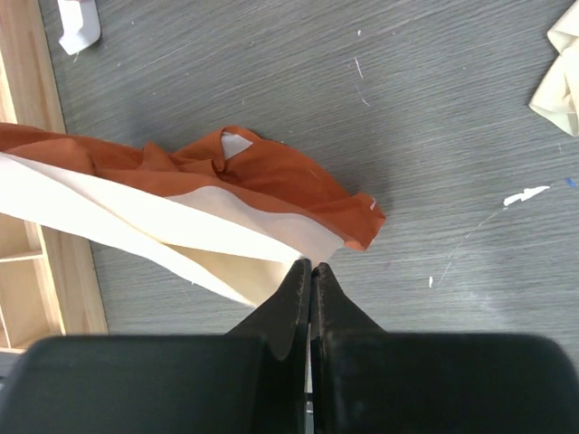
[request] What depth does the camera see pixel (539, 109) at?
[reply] About 23.8 cm.
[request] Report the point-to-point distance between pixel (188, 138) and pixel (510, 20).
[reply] Around 27.7 cm.
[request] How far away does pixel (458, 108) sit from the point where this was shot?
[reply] Maybe 26.3 cm.
